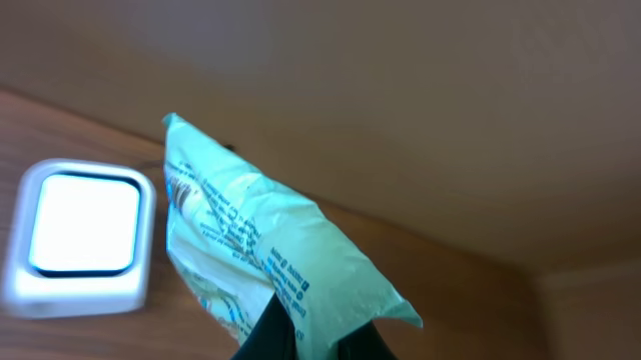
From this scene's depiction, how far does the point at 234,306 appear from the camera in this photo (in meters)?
0.112

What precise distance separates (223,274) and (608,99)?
338mm

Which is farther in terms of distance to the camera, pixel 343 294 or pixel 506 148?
pixel 506 148

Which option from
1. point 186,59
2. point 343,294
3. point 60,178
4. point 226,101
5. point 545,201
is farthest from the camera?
point 545,201

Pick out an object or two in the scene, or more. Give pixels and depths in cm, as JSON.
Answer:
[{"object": "pale teal plastic pouch", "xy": [250, 249], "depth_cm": 8.9}]

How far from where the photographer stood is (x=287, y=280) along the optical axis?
0.077 metres

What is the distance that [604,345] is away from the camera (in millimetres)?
573

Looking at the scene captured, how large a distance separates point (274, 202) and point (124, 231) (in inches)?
9.27

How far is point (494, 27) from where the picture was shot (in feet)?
0.754

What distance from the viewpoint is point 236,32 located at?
25.9 cm

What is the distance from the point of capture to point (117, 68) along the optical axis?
0.307m

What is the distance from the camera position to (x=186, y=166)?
116mm

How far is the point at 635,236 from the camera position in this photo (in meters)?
0.490

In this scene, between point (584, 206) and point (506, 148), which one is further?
point (584, 206)

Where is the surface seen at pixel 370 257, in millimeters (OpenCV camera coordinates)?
(80, 120, 493)

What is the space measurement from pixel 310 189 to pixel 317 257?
1.280ft

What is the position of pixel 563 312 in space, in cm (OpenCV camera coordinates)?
(48.7, 26.5, 63.6)

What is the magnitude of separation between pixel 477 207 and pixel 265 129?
318mm
